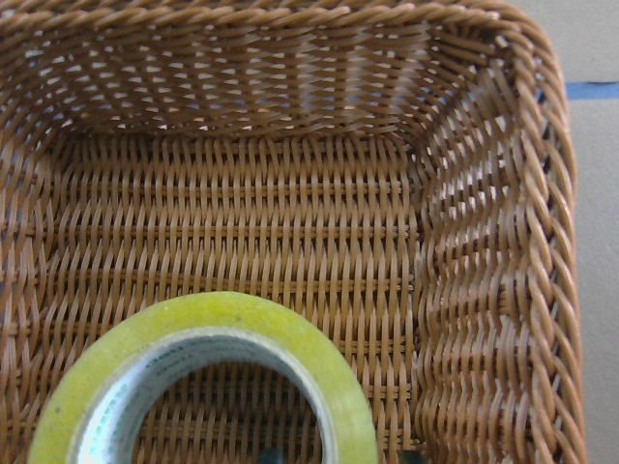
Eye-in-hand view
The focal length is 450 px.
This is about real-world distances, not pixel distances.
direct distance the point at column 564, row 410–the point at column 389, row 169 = 128 mm
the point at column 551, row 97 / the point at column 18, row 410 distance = 252 mm
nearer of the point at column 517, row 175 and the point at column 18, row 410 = The point at column 517, row 175
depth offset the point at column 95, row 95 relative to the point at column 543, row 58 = 50 mm
